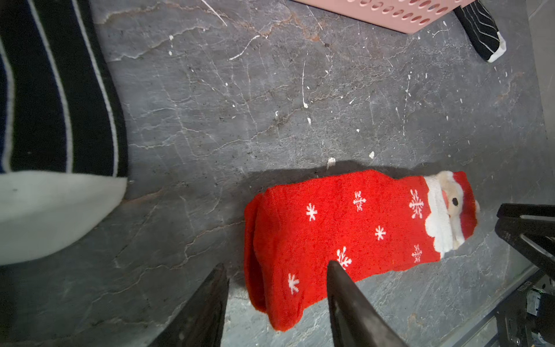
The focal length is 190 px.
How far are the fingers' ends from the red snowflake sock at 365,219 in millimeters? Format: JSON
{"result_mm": 87}
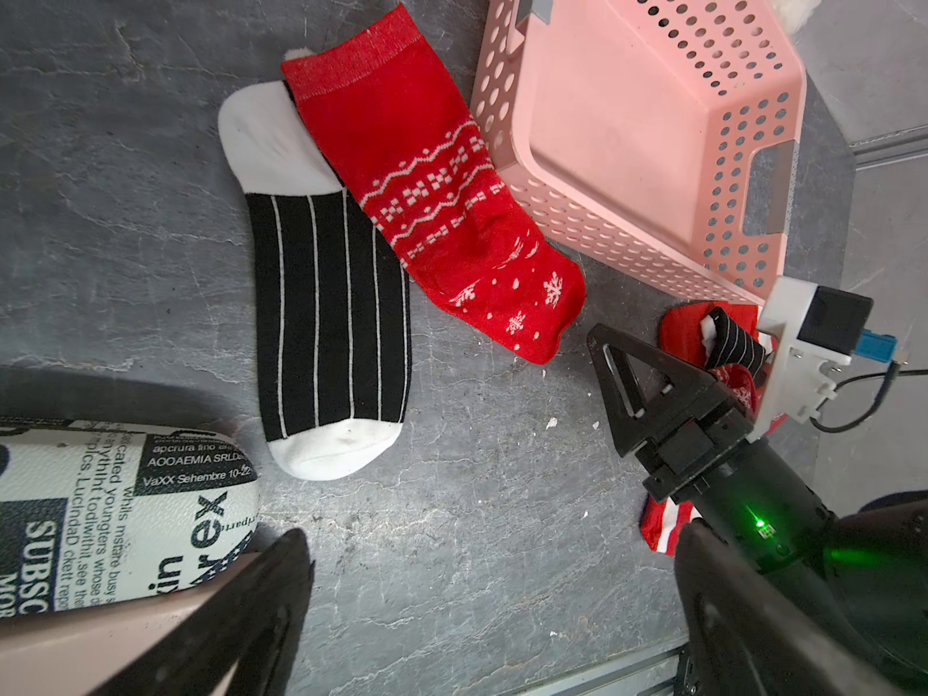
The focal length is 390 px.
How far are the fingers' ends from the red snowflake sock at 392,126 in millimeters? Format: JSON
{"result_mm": 193}
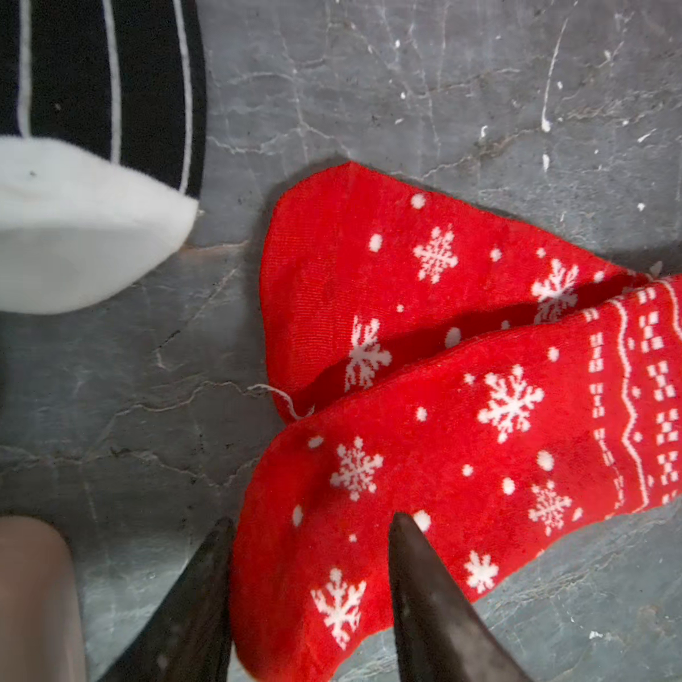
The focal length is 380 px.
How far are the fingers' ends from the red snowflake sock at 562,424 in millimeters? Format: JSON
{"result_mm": 95}
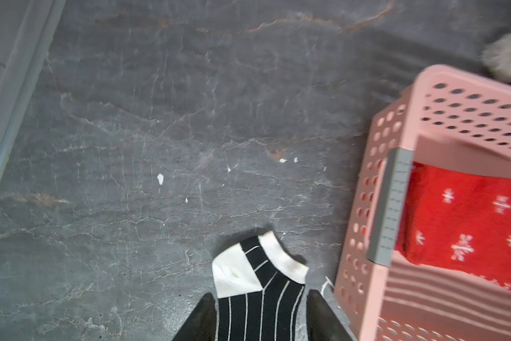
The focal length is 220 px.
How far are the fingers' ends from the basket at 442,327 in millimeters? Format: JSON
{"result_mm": 255}
